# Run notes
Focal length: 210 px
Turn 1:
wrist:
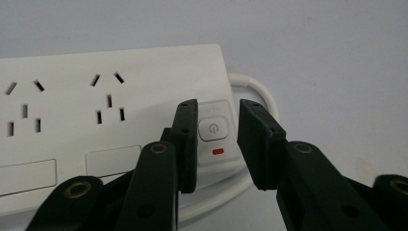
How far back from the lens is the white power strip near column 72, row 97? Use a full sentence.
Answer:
Looking through the camera, the white power strip near column 72, row 97 is about 12.1 centimetres away.
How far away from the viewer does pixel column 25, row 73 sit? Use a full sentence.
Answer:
The depth of pixel column 25, row 73 is 12.0 centimetres.
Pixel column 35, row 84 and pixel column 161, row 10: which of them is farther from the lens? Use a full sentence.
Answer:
Of the two, pixel column 35, row 84 and pixel column 161, row 10, the farther is pixel column 161, row 10.
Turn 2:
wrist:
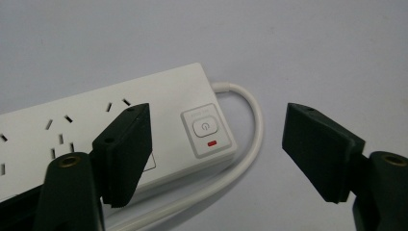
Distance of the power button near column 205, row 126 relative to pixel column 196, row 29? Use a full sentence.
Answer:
A string stretched from pixel column 196, row 29 to the power button near column 205, row 126 would measure 12.4 centimetres.
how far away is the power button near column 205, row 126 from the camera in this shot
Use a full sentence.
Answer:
The range from the camera to the power button near column 205, row 126 is 15.9 centimetres.
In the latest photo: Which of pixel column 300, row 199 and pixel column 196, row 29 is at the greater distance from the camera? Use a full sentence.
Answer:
Between pixel column 300, row 199 and pixel column 196, row 29, the object deeper in the scene is pixel column 196, row 29.
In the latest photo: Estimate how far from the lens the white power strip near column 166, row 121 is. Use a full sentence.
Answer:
The depth at the white power strip near column 166, row 121 is 16.1 centimetres.
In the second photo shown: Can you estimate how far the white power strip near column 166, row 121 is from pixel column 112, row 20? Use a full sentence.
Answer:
Going straight from pixel column 112, row 20 to the white power strip near column 166, row 121 covers 14.6 centimetres.
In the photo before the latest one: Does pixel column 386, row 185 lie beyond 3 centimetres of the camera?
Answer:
yes
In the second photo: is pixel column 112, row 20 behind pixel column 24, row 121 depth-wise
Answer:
yes
